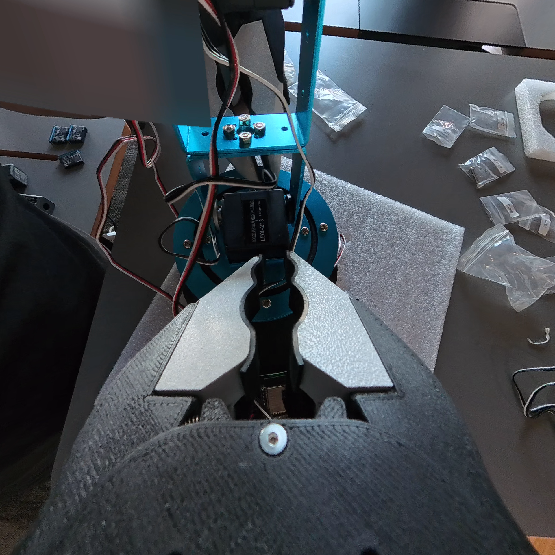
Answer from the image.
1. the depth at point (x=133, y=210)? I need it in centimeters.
25.9 centimeters
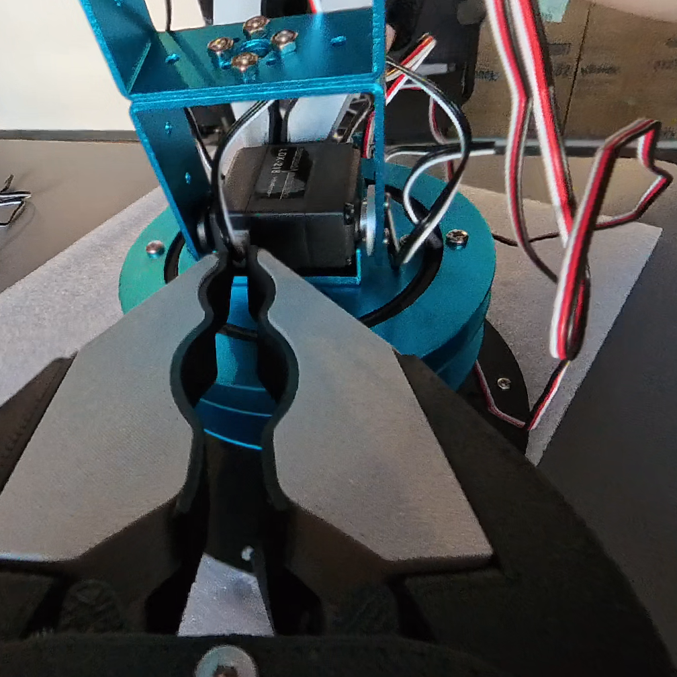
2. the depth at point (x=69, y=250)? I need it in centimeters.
31.4 centimeters
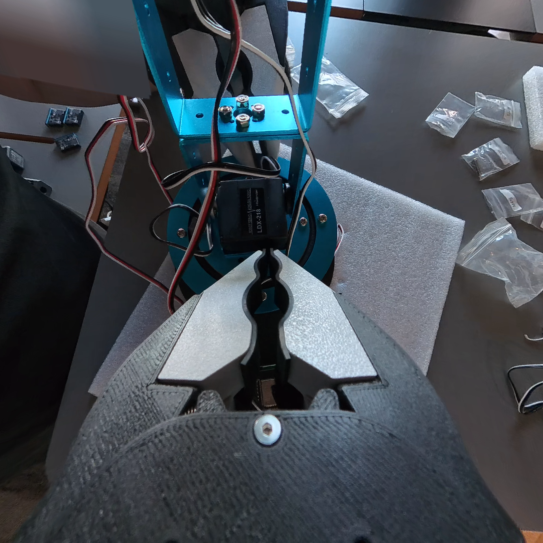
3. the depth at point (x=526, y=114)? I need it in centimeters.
29.7 centimeters
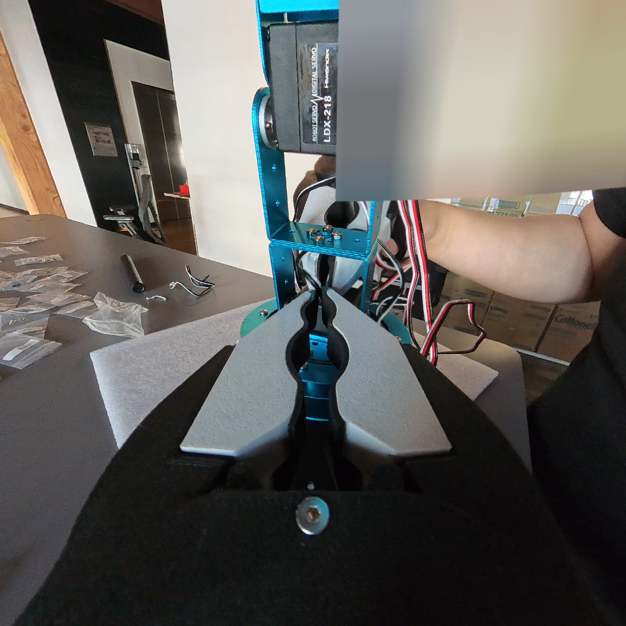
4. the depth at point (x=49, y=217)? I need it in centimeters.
83.7 centimeters
